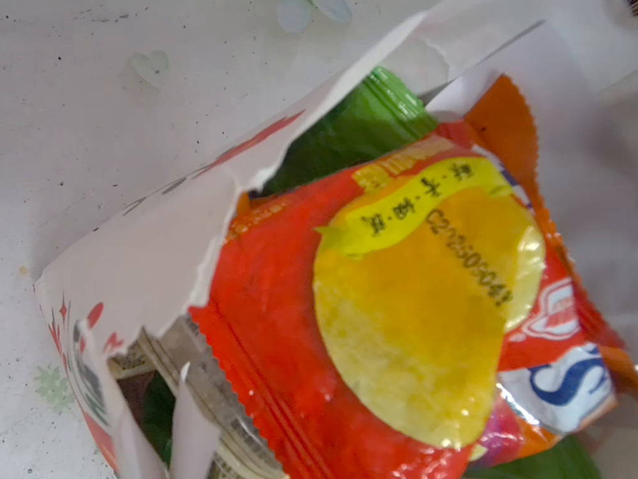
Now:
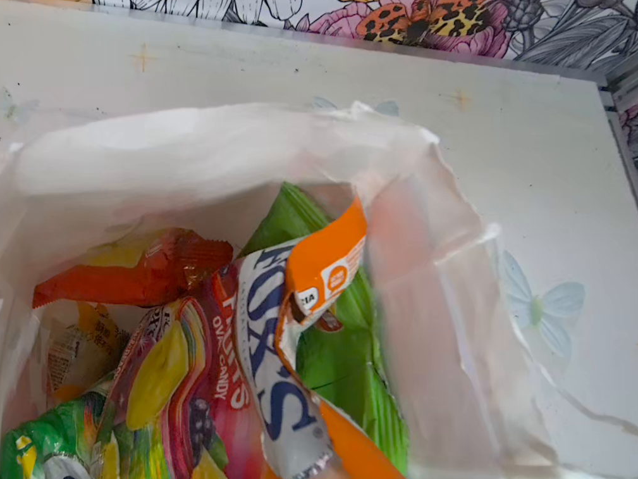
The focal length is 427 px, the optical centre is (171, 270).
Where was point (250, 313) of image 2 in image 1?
moved
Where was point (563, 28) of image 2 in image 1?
out of view
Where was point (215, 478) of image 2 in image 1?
moved
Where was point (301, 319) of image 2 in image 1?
moved
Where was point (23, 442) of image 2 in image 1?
moved
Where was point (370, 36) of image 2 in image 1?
out of view
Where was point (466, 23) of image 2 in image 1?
out of view
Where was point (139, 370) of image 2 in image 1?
moved
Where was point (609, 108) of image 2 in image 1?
out of view
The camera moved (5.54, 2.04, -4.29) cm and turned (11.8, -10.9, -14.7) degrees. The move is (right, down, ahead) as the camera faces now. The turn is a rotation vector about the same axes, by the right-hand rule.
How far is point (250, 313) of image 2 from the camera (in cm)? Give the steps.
Same point in image 1: it moved, so can't triangulate
Depth ~ 14.8 cm
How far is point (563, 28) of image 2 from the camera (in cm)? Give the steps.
Same point in image 1: out of view, so can't triangulate
Depth ~ 52.0 cm
